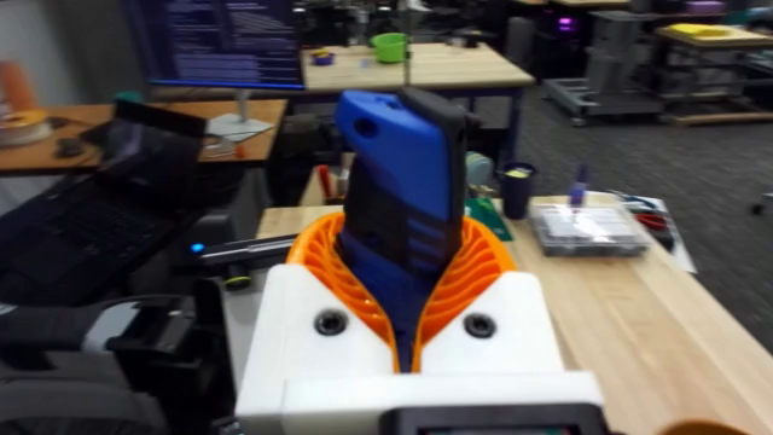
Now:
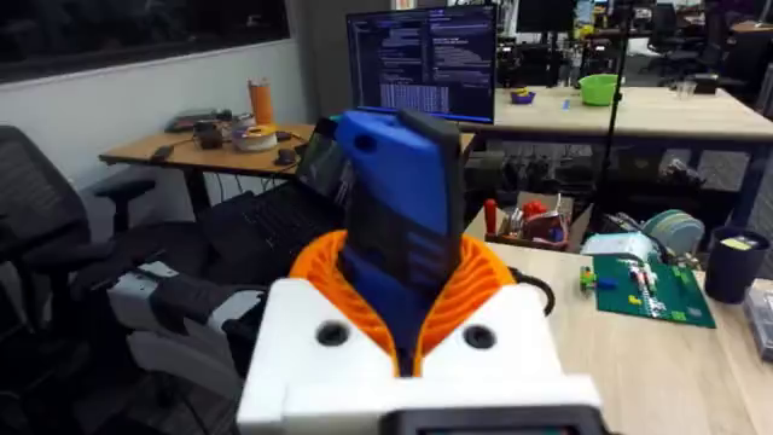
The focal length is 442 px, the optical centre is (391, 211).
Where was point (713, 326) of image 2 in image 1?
[511, 239]
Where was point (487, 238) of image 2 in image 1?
[328, 202]
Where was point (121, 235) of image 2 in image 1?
out of view
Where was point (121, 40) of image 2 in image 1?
out of view
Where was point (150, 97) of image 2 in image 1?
out of view
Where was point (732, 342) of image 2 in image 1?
[525, 248]
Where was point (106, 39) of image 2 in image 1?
out of view
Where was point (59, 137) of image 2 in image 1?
out of view
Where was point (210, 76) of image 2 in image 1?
out of view
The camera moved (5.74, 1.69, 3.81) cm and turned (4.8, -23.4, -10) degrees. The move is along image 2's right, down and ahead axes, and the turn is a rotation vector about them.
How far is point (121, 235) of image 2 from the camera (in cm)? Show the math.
Same point in image 1: out of view, so can't triangulate
Depth by eye ≈ 187.7 cm
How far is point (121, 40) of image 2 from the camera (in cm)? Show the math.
Same point in image 1: out of view, so can't triangulate
Depth by eye ≈ 216.7 cm
